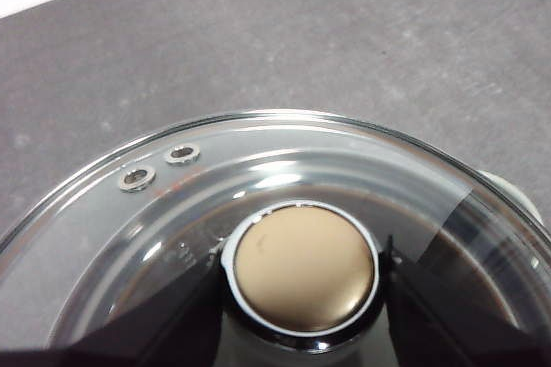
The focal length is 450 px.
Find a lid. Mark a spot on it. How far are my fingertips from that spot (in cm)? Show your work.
Where the fingertips would meet: pixel (303, 262), depth ≈ 13.3 cm
Lid: pixel (148, 209), depth ≈ 17.3 cm
Ahead = object depth - fingertip depth = 17.3 - 13.3 = 4.0 cm
Right of the fingertips ≈ -5.9 cm
Down from the fingertips ≈ -1.2 cm
Total distance = √(ahead² + right² + down²) = √(4.0² + (-5.9)² + (-1.2)²) = 7.2 cm
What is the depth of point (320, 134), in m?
0.193
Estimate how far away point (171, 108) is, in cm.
46.2
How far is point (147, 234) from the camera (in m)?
0.169
